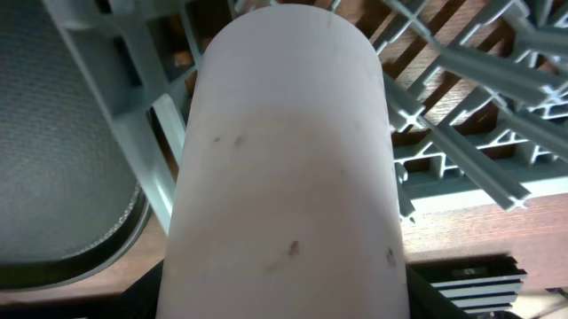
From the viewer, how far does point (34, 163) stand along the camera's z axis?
22.6 centimetres

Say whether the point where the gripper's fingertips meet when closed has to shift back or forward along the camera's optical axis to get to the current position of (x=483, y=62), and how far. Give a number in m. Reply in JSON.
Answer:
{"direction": "forward", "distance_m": 0.044}

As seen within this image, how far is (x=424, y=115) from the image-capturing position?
0.211 meters

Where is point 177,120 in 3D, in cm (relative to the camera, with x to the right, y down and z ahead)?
(-5.1, -1.9, 14.1)

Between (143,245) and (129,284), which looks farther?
(143,245)

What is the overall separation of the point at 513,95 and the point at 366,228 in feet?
0.355

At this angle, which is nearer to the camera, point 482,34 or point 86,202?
point 482,34

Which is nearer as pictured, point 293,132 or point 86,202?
point 293,132

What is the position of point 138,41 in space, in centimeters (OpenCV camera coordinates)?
(-5.7, -4.7, 11.5)

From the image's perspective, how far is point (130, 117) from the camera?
104mm

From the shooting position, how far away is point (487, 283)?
0.288m

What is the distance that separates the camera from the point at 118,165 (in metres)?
0.228

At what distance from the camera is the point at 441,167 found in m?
0.213

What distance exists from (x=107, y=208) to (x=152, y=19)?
189mm

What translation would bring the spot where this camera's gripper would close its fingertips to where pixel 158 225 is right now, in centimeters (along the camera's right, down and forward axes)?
(-11.3, 2.7, 16.9)

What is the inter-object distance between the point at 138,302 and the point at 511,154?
26.8 cm

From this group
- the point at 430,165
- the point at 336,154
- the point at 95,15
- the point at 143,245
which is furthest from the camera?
the point at 143,245

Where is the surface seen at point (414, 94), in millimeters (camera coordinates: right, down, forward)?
(86, -42, 186)

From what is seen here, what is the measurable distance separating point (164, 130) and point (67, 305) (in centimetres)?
10.0

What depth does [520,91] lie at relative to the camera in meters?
0.116

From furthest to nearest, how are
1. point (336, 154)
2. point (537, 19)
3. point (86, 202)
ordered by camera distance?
point (86, 202)
point (537, 19)
point (336, 154)

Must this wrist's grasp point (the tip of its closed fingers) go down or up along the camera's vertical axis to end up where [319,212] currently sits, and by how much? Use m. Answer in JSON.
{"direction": "up", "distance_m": 0.024}

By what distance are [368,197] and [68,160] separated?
248 millimetres

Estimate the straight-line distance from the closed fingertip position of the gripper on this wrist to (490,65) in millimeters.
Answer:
132

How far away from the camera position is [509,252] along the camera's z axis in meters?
0.288

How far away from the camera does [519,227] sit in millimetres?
271

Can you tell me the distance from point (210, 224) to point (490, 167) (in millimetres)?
157
